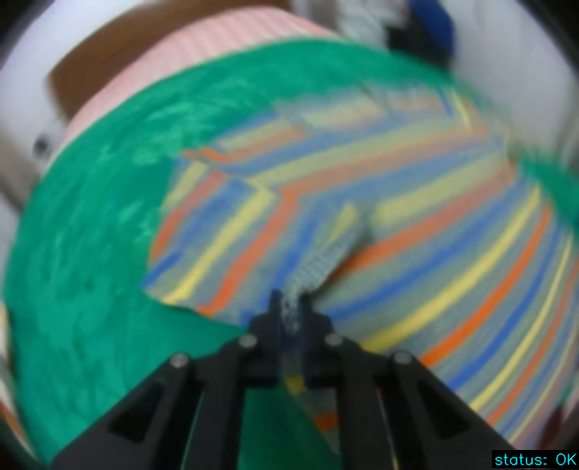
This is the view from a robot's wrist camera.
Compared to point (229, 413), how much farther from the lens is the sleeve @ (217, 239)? 10.9 centimetres
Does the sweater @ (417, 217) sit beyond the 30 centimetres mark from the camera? No
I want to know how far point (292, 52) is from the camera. 38.1 centimetres
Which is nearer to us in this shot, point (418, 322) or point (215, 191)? Point (418, 322)
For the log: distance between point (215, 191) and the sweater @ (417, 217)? 15.8 centimetres
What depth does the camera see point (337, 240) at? 13.8 centimetres
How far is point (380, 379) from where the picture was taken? 6.3 centimetres
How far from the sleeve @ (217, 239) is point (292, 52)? 48.8 centimetres
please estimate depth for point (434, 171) 14.9 centimetres
